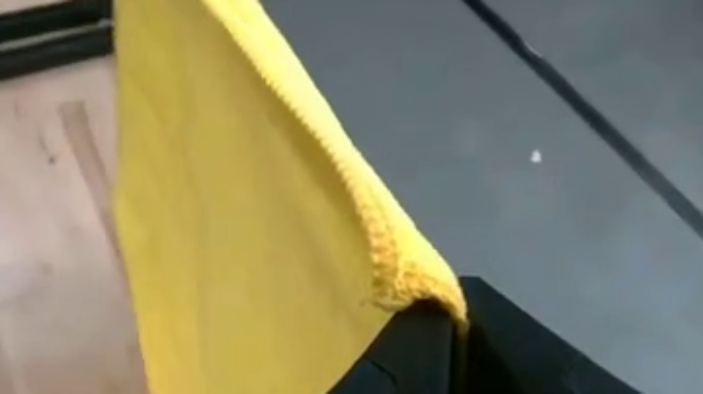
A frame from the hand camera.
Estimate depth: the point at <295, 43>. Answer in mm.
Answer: About 2127 millimetres
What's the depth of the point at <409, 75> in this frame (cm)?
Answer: About 208.0 centimetres
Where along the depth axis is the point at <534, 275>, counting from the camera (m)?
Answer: About 1.622 metres
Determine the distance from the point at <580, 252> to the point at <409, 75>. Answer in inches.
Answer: About 31.8 inches
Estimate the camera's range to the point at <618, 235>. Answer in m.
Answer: About 1.731 metres
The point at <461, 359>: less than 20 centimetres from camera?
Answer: Yes
